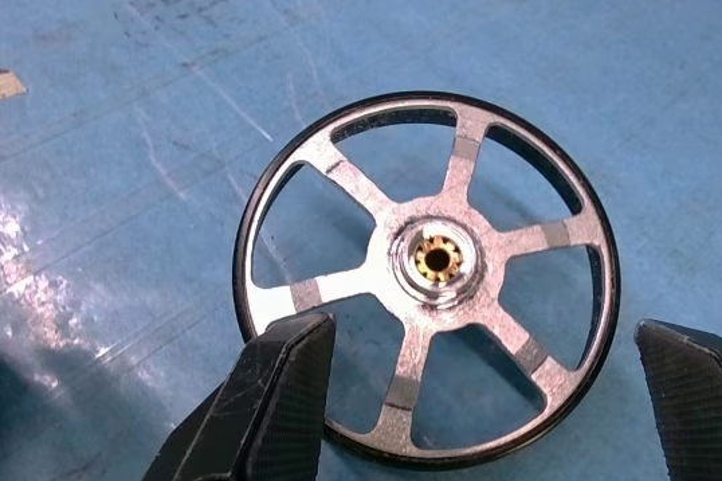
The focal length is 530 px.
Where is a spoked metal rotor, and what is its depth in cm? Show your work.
Pixel: (434, 266)
Edges: (307, 127), (556, 424)
Size in the image = sqrt((556 - 307)^2 + (424 - 127)^2) = 388 px
Physical size: about 8.6 cm
Depth = focal length * physical size / size in the image = 530 * 8.6 / 388 = 11.7 cm
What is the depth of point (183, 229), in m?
0.145
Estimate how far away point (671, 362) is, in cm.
9.1
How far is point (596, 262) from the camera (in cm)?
12.1
